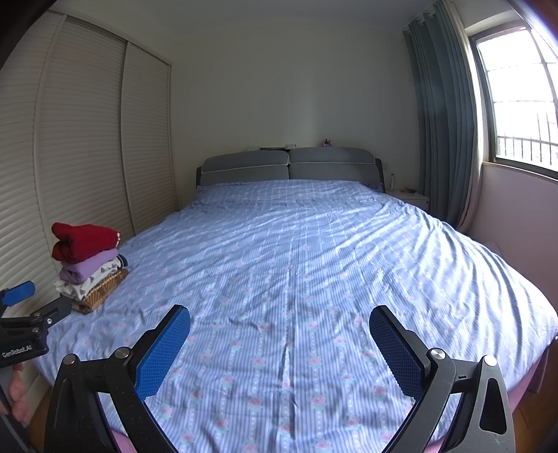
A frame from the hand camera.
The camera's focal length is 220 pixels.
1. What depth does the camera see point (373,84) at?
Seen from the camera, point (373,84) lies at a depth of 195.9 centimetres.
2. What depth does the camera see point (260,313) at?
Seen from the camera, point (260,313) lies at a depth of 46.1 centimetres.
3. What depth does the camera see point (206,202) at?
Seen from the camera, point (206,202) lies at a depth of 166.0 centimetres.
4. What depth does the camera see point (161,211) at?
Seen from the camera, point (161,211) lies at a depth of 215.9 centimetres.
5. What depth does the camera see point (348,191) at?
Seen from the camera, point (348,191) lies at a depth of 162.9 centimetres.
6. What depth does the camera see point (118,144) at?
Seen from the camera, point (118,144) lies at a depth of 139.8 centimetres.
